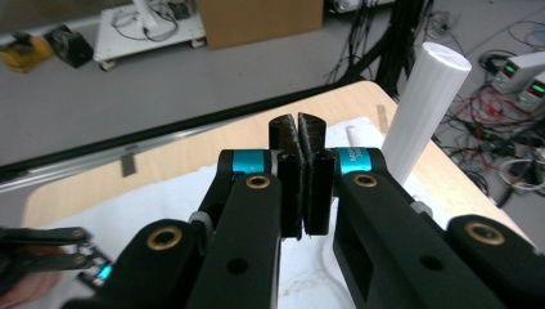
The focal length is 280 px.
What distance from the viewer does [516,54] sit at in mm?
1543

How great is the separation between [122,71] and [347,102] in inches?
63.63

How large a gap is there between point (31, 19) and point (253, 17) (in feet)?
5.365

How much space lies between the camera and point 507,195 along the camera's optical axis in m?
1.040

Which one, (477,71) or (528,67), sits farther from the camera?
(477,71)

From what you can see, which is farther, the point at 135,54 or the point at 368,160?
the point at 135,54

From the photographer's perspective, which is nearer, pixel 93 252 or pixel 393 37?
pixel 93 252

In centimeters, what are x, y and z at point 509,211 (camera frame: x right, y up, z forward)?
(86.7, -20.6, 100.8)

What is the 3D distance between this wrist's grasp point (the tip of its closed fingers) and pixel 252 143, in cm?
33.2

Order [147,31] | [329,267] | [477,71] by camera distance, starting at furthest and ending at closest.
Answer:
1. [147,31]
2. [477,71]
3. [329,267]

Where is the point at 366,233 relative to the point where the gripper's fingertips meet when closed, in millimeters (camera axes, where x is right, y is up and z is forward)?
(12, -9, -50)

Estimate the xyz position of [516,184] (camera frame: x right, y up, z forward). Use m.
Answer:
(0.927, -0.113, 1.049)

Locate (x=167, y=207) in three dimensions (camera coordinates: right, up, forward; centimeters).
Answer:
(-13.6, -6.9, 36.5)

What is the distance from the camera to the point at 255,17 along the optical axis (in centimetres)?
163.3

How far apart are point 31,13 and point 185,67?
129.4 cm

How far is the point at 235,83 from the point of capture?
1524 millimetres

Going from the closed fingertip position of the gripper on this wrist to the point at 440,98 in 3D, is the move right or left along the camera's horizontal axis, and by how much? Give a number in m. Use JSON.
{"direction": "right", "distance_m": 0.058}

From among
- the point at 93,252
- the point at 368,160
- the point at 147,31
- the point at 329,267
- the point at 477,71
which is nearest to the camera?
the point at 368,160

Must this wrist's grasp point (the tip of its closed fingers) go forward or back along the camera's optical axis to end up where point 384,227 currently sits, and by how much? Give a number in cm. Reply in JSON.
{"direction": "back", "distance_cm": 5.4}

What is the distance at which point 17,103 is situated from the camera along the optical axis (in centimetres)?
155.4

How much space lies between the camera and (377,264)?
5.8cm

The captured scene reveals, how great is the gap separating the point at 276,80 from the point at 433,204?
1.270 metres

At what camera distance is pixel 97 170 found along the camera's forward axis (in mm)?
433

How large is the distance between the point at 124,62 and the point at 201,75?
54.4cm

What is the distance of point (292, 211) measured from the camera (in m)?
0.094

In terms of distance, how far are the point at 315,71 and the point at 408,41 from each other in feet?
1.682

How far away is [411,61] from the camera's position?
3.833 ft
